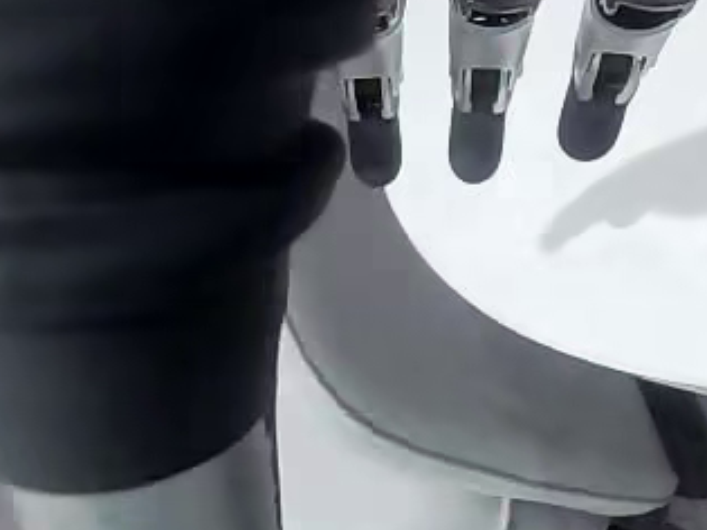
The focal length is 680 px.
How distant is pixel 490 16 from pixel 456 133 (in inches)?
1.58

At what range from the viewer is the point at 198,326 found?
5.2 cm

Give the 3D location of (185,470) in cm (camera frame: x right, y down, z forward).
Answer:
(-1.4, 1.7, 5.5)

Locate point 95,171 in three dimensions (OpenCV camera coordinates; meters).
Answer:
(-0.017, -0.006, 0.047)

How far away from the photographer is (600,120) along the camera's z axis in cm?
12.6

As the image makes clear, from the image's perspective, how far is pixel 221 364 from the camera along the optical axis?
54mm

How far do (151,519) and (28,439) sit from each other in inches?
0.45

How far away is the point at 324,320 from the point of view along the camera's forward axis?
1.649 ft

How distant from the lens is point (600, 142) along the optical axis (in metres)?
0.134

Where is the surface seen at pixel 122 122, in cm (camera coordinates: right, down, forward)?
(-1.5, -0.9, 4.6)

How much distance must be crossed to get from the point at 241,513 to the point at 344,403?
16.02 inches

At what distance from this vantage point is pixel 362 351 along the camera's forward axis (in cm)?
50.2

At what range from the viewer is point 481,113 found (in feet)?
0.460

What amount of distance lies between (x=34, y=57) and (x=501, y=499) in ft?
1.751

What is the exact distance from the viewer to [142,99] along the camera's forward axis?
0.152ft

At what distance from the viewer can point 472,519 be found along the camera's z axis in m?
0.521
